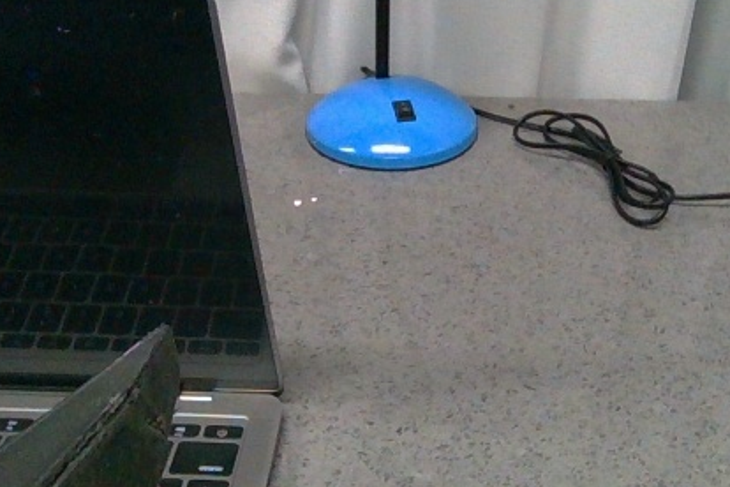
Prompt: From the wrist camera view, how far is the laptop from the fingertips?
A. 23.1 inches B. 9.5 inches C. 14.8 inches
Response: B

